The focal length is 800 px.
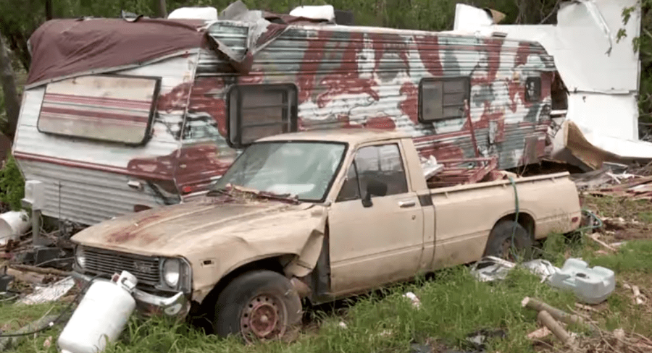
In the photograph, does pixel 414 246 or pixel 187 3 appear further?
pixel 187 3

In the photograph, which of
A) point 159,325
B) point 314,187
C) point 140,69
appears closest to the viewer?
point 159,325

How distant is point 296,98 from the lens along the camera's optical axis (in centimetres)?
910

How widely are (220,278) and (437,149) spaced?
6357 mm

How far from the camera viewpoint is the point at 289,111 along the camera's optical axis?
9.05 meters

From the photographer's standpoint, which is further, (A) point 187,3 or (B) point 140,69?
(A) point 187,3

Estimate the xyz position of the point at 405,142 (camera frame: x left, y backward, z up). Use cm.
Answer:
(-70, -707, 30)

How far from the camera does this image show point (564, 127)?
14438 mm

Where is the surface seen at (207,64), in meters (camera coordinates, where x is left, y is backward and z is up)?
(1.19, -8.02, 1.12)

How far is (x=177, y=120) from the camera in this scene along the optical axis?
788 cm

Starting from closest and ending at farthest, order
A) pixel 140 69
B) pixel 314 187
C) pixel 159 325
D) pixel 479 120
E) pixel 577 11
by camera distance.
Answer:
pixel 159 325 < pixel 314 187 < pixel 140 69 < pixel 479 120 < pixel 577 11

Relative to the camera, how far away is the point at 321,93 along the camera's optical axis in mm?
9398

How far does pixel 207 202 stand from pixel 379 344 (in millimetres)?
1991

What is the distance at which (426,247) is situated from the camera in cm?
693

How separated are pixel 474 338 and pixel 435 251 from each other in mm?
1455

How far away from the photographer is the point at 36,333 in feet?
18.7

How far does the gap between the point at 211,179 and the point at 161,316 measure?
3028mm

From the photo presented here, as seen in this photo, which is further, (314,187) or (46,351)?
(314,187)

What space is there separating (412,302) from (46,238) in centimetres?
501

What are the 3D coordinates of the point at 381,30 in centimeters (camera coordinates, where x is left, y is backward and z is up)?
(-71, -1028, 189)

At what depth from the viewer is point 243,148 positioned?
8555mm

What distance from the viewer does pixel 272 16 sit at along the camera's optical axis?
9344mm

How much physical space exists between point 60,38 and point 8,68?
5148mm
